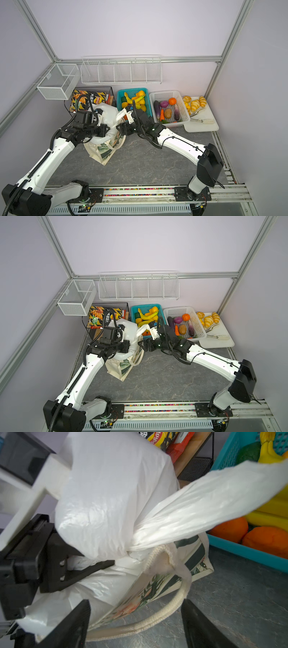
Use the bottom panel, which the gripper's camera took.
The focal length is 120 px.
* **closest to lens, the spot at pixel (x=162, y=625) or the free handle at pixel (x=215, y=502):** The free handle at pixel (x=215, y=502)
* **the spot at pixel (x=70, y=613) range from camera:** 7.3 centimetres
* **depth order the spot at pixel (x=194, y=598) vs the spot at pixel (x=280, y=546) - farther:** The spot at pixel (x=194, y=598)
